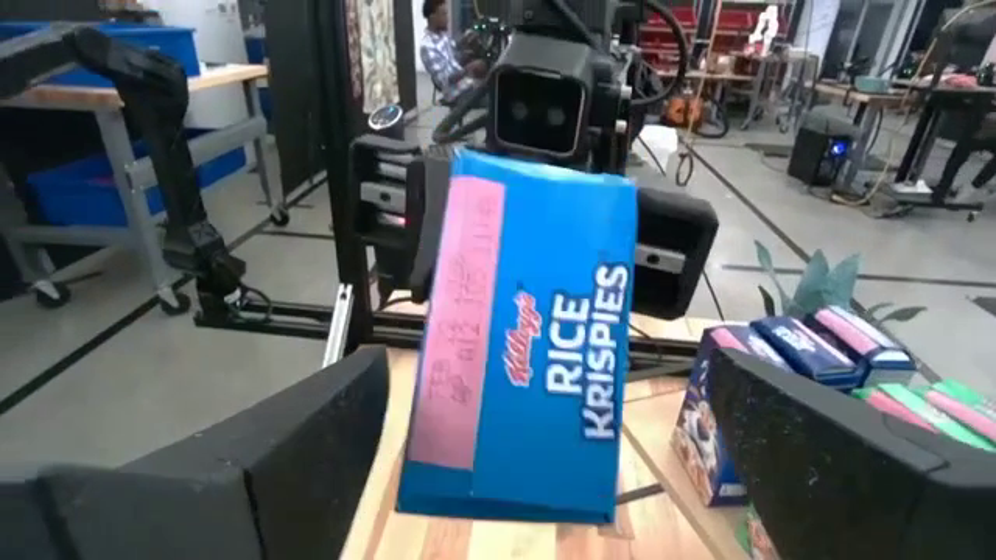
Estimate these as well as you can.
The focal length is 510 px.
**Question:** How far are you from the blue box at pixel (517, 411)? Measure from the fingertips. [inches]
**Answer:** 0.6

